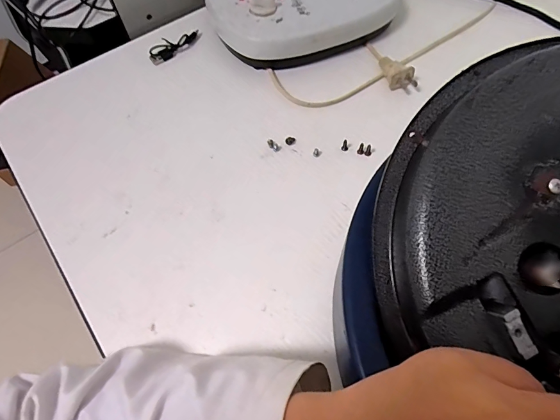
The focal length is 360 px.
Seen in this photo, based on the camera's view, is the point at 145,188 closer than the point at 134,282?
No

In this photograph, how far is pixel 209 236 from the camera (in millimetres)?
318

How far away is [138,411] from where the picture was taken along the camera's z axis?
0.193 m

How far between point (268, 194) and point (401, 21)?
0.989 feet

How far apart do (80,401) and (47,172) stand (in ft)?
1.195

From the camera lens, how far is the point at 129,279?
301 mm

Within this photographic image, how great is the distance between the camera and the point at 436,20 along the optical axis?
0.459 meters

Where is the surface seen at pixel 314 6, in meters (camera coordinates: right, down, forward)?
(0.039, -0.229, 0.408)

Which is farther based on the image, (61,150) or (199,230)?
(61,150)

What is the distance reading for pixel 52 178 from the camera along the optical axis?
49.4 cm

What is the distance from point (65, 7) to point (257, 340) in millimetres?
527

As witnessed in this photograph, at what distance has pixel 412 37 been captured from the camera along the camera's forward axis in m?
0.444

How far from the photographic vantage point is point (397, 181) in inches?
8.35

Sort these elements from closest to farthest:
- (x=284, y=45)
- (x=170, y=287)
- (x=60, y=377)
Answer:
(x=60, y=377) → (x=170, y=287) → (x=284, y=45)

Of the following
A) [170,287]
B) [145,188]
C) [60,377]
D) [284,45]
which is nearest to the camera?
[60,377]

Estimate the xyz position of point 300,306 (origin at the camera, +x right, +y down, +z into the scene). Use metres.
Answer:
(0.016, 0.077, 0.291)

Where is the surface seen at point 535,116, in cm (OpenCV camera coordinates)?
(13.3, -4.9, 19.0)

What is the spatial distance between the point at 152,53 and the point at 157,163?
0.521 ft

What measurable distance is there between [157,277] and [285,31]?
0.947 feet

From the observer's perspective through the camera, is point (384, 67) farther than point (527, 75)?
Yes

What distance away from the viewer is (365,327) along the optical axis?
0.190 metres

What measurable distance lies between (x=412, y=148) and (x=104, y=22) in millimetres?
487

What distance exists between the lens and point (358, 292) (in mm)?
199
